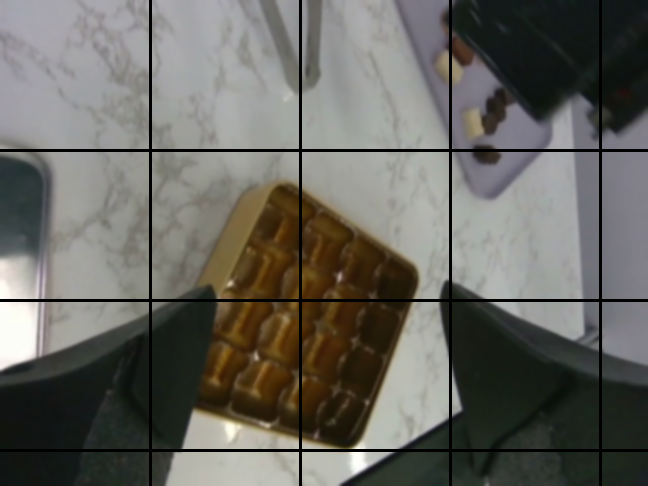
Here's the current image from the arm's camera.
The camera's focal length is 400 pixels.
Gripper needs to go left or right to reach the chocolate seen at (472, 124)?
Right

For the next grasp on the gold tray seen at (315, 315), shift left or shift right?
Left

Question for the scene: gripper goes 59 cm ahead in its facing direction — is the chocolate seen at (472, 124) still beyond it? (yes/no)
No

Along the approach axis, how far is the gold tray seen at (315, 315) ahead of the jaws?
9 cm

